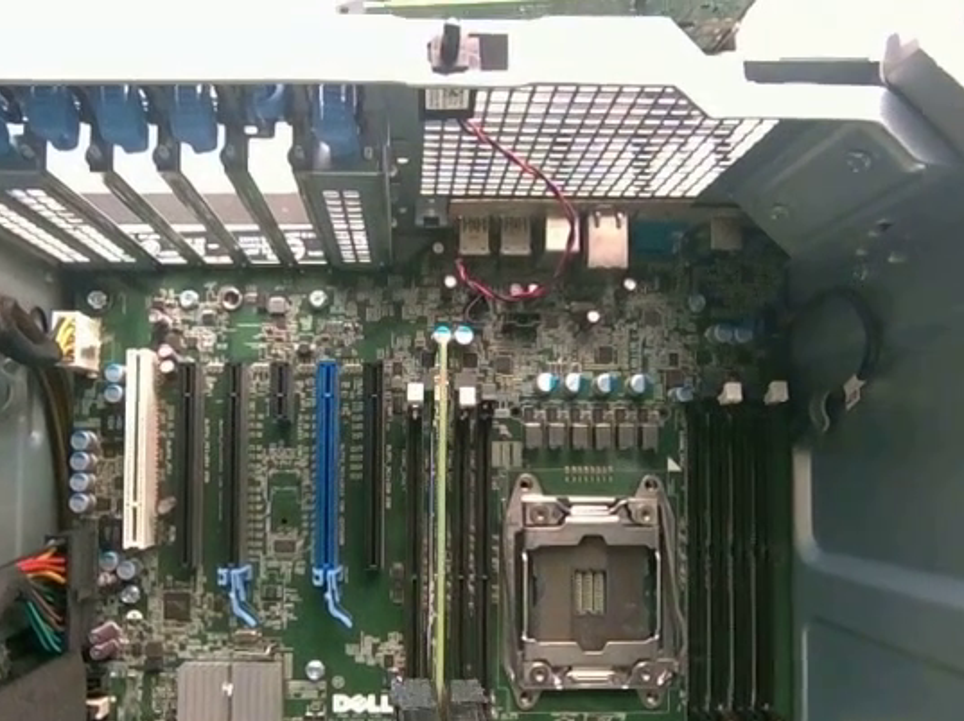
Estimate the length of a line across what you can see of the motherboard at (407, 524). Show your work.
Actual size: about 30.7 cm
Edge pixels: (101, 529), (787, 520)
Size in pixels = sqrt((787 - 101)^2 + (529 - 520)^2) = 686 px
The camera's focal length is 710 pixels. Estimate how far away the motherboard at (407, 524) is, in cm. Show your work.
Depth = focal length * actual size / size in pixels = 710 * 30.7 / 686 = 31.8 cm
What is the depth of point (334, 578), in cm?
30.2
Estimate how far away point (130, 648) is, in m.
0.31
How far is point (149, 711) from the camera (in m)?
0.31
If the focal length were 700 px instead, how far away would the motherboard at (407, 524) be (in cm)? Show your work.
Depth = focal length * actual size / size in pixels = 700 * 30.7 / 686 = 31.3 cm
